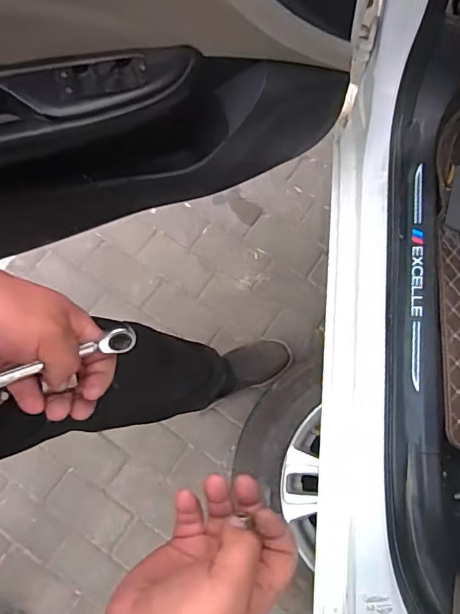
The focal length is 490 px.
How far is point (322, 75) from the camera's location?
2.385ft

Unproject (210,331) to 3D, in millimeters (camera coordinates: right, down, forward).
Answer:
(-38, 66, 1274)

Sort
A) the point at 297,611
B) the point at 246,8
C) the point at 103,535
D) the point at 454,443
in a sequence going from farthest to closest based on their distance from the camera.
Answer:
the point at 103,535 > the point at 297,611 > the point at 454,443 > the point at 246,8

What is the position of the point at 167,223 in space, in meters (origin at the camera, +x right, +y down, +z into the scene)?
(-0.150, -0.216, 1.361)

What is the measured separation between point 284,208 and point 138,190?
23.92 inches

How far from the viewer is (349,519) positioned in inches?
34.54

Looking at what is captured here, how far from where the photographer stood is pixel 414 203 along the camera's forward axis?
2.861ft

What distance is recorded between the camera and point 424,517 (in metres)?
0.682

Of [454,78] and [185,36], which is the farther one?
[454,78]

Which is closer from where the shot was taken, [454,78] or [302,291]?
[454,78]

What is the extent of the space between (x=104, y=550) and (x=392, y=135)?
3.634ft

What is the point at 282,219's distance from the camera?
4.315 ft

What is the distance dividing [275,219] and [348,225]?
32.4 cm

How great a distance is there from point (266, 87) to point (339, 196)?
1.321 feet

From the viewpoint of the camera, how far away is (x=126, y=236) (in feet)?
4.538

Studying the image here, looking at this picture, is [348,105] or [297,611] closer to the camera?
[297,611]

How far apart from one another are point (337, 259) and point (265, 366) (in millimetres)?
300

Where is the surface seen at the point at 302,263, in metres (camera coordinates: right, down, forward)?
(0.198, -0.111, 1.273)

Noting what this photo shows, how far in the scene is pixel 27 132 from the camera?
1.990ft

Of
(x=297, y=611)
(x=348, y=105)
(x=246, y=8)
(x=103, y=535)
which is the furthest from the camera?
(x=103, y=535)

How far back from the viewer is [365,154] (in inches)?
37.19

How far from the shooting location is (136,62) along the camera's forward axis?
0.626m

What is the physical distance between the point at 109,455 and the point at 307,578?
0.569m
